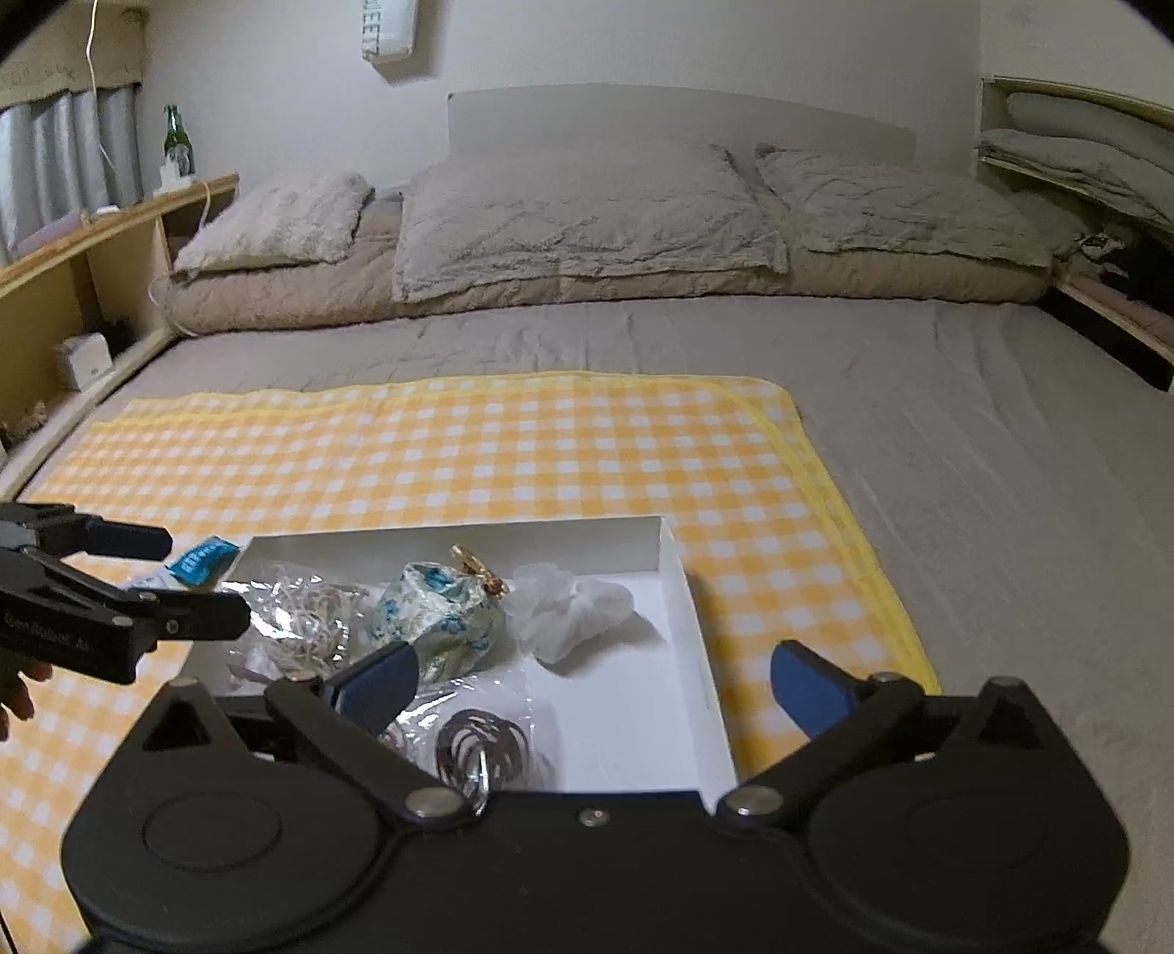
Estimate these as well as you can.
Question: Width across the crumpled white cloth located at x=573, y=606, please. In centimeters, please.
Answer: About 6.8 centimeters across.

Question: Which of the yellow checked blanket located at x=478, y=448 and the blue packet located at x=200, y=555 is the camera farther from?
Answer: I think the yellow checked blanket.

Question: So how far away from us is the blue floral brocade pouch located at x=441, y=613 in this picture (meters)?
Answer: I'd say 0.312 meters.

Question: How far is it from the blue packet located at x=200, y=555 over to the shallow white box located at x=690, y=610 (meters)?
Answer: Somewhere around 0.418 meters.

